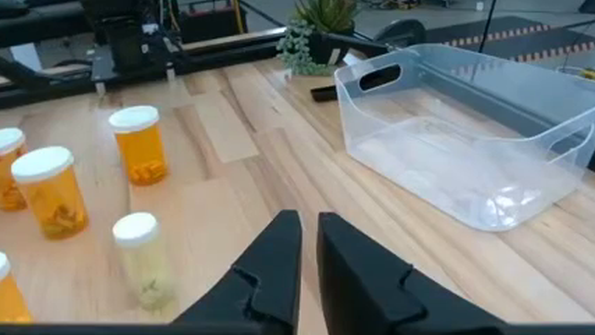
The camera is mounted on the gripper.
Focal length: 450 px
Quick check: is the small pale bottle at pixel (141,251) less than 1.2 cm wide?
no
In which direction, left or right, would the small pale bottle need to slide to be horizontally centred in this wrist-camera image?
right
